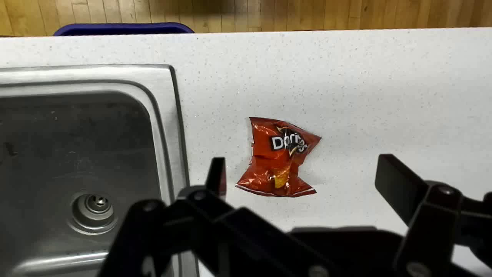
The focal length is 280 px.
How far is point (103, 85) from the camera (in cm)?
41.5
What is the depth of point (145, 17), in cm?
120.3
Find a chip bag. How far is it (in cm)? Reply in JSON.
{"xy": [284, 143], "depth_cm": 44.5}
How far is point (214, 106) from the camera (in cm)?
44.9
